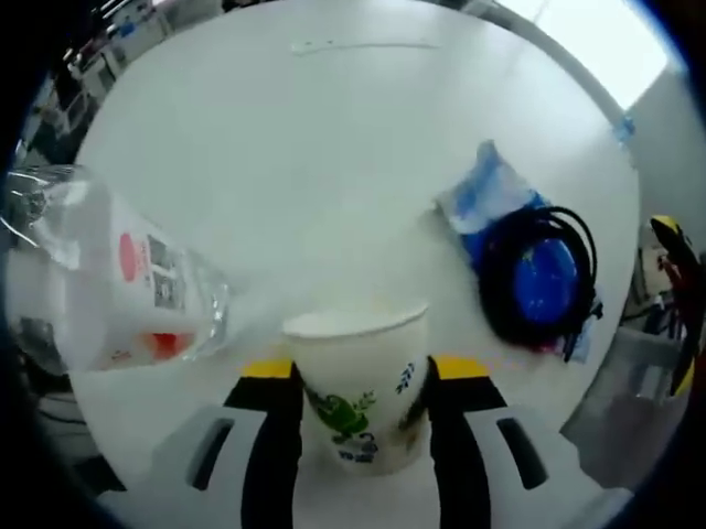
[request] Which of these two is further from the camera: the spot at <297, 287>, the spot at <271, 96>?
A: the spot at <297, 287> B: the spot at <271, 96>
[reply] B
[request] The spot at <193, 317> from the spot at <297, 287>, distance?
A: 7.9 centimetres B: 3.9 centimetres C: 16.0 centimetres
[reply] A
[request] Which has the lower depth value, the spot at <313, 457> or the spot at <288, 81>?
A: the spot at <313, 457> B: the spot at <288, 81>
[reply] A
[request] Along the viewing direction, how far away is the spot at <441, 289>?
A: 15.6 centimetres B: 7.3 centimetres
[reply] A
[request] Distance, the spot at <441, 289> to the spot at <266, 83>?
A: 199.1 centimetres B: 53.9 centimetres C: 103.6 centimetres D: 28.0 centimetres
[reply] D
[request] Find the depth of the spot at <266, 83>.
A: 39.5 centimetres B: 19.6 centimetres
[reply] B
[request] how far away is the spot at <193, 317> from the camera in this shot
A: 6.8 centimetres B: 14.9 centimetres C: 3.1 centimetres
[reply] A
